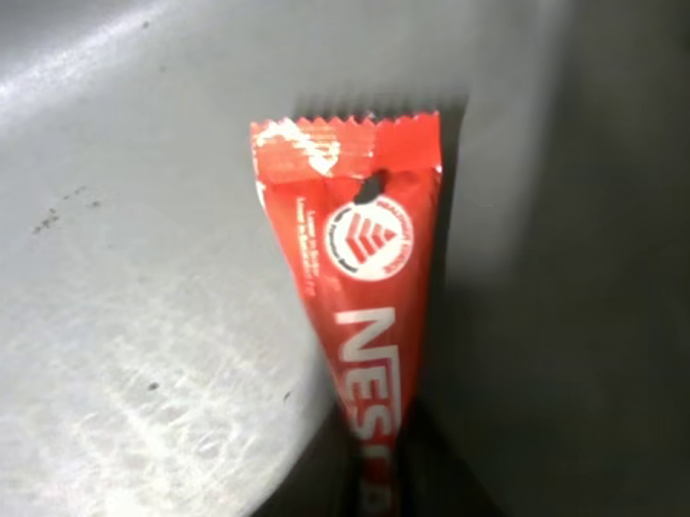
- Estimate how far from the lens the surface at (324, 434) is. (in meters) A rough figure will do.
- 0.08 meters.
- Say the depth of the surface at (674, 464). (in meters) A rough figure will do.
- 0.09 meters.
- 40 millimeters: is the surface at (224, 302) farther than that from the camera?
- Yes.
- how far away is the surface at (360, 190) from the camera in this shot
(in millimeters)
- 80 millimeters.
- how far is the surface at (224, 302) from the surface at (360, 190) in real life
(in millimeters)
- 36 millimeters.
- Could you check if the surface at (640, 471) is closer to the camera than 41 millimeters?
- No.
